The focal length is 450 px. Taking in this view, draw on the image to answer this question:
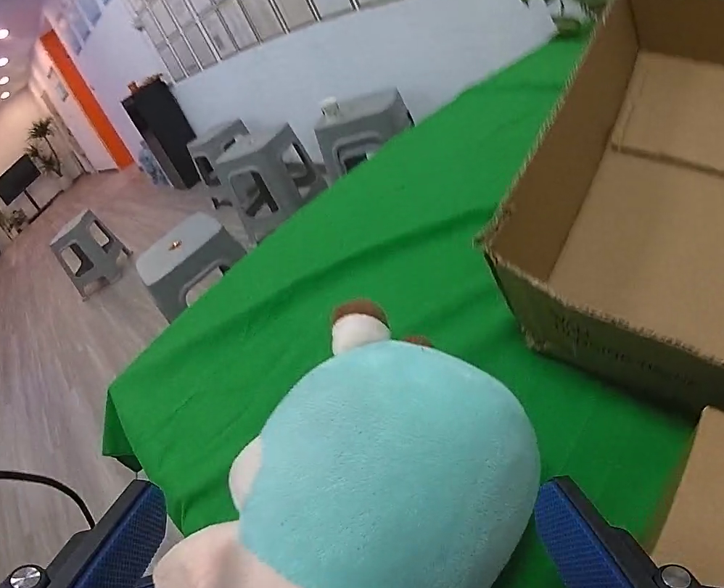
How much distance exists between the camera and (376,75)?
1.914m

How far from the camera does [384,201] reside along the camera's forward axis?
488 millimetres

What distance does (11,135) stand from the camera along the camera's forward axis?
5838 mm

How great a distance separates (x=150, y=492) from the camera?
94 millimetres

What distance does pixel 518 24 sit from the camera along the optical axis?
1.267 metres

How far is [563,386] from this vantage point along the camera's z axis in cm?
24.5

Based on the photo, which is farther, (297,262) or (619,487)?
(297,262)

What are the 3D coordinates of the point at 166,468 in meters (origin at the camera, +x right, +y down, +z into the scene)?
(-0.154, 0.134, 0.308)

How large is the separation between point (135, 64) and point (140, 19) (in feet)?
2.595

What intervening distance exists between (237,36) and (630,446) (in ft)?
9.573

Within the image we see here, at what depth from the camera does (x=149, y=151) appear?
4.106 metres

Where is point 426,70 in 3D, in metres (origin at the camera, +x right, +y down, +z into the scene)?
(0.270, -0.945, 1.702)

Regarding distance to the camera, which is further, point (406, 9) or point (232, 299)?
point (406, 9)

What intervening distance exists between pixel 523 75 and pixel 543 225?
0.600 metres

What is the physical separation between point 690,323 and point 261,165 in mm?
2144

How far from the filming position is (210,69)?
284.3 centimetres

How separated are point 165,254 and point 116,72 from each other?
13.846 feet

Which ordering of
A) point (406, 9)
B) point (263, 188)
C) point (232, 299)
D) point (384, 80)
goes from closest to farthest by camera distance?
point (232, 299) < point (406, 9) < point (384, 80) < point (263, 188)

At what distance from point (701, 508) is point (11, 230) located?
8.756 m

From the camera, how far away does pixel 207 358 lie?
0.394m

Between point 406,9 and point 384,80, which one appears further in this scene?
point 384,80

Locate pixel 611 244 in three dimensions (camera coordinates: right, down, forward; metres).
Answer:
(0.169, -0.038, 0.269)

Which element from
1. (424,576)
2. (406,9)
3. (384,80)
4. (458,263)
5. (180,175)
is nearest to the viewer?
(424,576)
